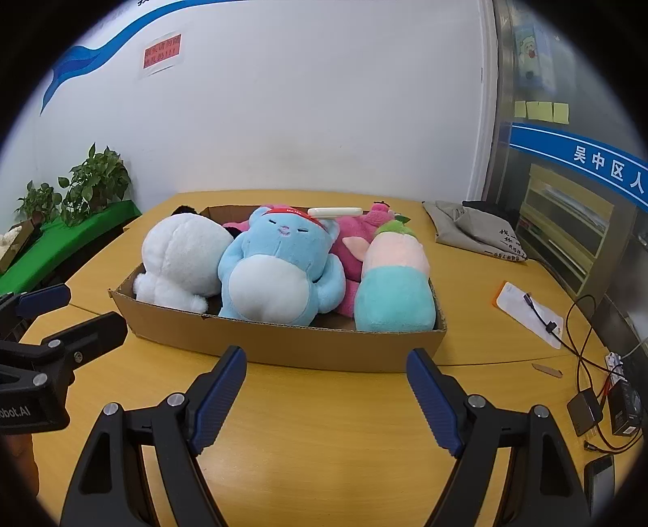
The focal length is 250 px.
(1) What's the depth of the white plush in this frame? Answer "NOT_FOUND" if you can't see it.
Solution: 29.6 cm
(2) Could you estimate how far the red headband is from the camera? Answer "NOT_FOUND" if you can't see it.
Solution: 32.2 cm
(3) For this image, determine the depth of the spot at pixel column 235, row 339.
Solution: 26.6 cm
